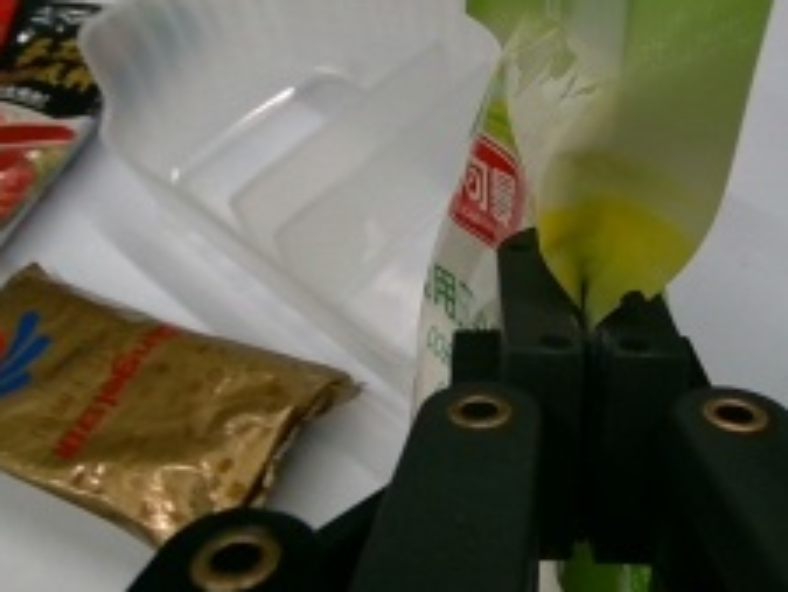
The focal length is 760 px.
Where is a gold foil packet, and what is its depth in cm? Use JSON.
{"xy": [134, 411], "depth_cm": 27.7}
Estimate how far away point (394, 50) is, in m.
0.39
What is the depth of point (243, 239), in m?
0.30
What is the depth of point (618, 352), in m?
0.08
